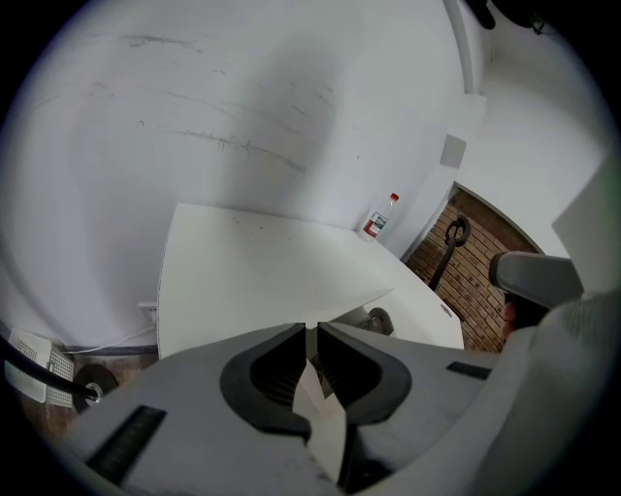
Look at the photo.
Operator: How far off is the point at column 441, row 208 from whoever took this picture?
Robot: 91.8 cm
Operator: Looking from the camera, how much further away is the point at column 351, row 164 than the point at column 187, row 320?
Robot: 31.4 cm
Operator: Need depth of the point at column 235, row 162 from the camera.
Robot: 25.4 cm
